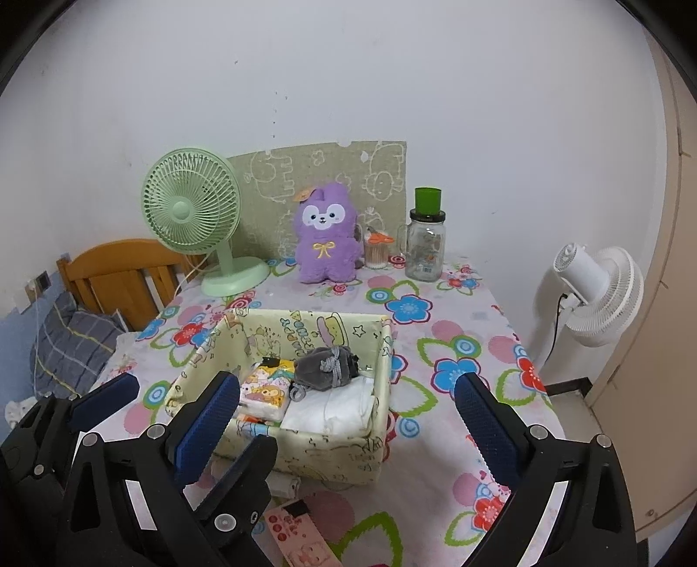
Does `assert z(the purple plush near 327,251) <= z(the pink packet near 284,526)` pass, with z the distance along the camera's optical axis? no
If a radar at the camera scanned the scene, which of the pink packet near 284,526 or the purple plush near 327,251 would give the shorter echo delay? the pink packet
